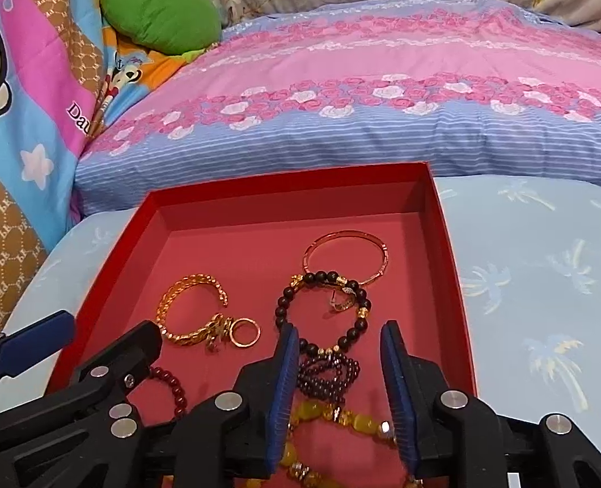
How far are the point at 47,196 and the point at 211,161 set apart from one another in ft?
0.799

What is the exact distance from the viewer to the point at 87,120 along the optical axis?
18.41 inches

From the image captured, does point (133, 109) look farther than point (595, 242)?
Yes

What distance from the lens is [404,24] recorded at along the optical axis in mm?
661

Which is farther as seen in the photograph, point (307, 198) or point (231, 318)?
point (307, 198)

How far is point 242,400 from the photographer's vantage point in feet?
0.255

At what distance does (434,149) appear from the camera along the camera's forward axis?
1.038 ft

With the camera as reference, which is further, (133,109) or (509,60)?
(133,109)

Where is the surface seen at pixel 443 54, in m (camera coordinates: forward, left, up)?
(0.473, -0.222, 0.308)

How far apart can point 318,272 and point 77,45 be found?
24.56 inches

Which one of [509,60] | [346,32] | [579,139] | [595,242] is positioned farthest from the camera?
[346,32]

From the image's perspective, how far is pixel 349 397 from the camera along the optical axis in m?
0.180

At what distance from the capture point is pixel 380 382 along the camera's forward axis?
0.181 metres

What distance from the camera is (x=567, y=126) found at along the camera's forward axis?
0.913ft

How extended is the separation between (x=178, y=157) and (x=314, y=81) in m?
0.213

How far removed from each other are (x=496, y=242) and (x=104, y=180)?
46.6 centimetres

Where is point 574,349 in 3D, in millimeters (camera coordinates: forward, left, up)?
(157, -163, -64)

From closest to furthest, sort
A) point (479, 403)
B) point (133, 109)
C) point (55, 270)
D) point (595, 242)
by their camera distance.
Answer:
point (479, 403)
point (595, 242)
point (55, 270)
point (133, 109)

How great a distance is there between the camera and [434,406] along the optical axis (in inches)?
2.90

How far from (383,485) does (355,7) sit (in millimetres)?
1059

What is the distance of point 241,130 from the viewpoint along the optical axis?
372 millimetres

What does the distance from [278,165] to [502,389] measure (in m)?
0.294

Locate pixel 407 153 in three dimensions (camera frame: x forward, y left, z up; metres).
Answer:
(0.324, -0.103, 0.089)
